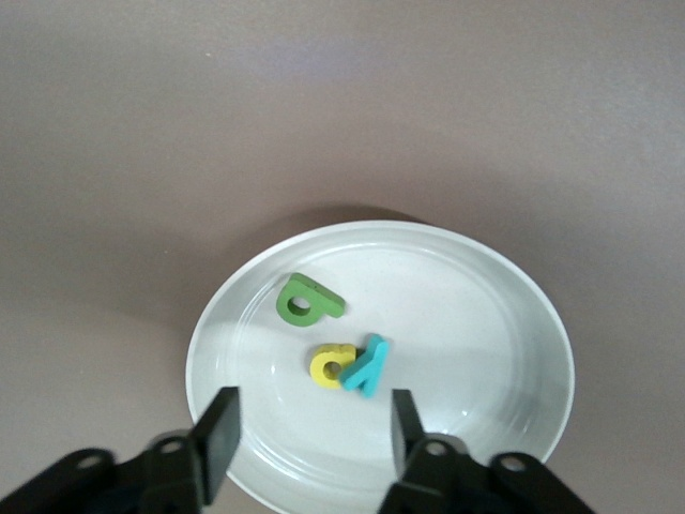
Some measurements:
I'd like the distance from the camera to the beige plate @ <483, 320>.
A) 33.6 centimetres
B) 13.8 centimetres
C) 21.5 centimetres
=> C
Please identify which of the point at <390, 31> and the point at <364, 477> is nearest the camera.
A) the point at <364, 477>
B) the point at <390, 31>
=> B
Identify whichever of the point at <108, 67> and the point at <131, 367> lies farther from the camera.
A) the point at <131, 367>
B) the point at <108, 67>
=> A
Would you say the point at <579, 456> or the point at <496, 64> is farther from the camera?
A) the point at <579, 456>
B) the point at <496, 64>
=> A
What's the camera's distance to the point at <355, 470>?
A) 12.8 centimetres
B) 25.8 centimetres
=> B
